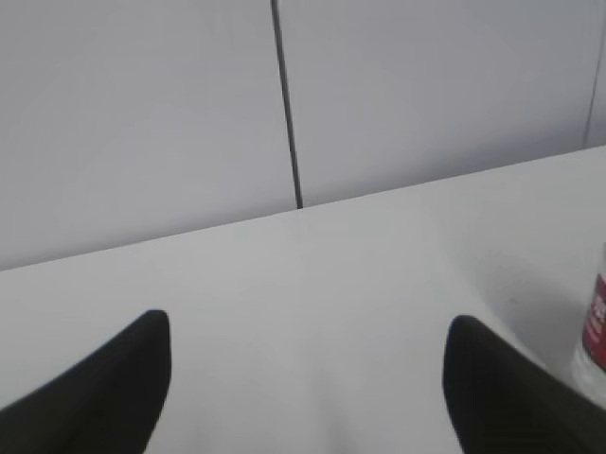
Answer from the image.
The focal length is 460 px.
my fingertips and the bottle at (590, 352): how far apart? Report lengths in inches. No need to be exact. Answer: Straight-line range from the fingertips to the bottle at (590, 352): 9 inches.
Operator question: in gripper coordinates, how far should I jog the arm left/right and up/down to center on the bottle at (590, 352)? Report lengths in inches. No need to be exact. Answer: The alignment correction needed for the bottle at (590, 352) in gripper coordinates is 6 inches right and 4 inches down.
